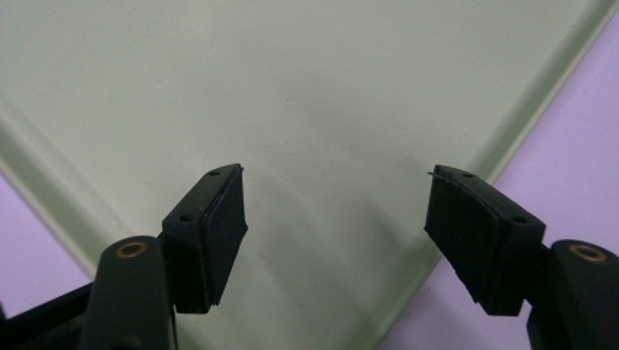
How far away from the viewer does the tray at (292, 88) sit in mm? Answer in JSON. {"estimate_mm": 153}
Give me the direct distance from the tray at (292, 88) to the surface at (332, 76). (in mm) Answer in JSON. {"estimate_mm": 20}
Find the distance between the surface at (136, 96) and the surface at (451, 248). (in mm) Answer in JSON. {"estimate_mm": 150}
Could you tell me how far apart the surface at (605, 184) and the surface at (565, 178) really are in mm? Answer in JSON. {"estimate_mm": 17}
